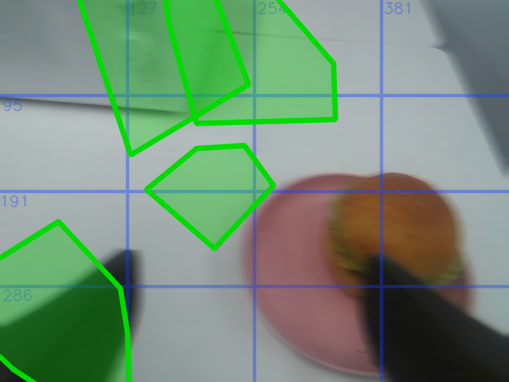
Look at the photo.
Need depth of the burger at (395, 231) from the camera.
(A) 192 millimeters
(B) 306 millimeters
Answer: B
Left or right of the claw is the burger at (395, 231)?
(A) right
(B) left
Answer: A
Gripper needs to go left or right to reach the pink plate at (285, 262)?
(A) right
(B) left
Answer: A
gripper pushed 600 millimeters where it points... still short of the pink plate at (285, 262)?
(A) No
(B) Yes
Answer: A
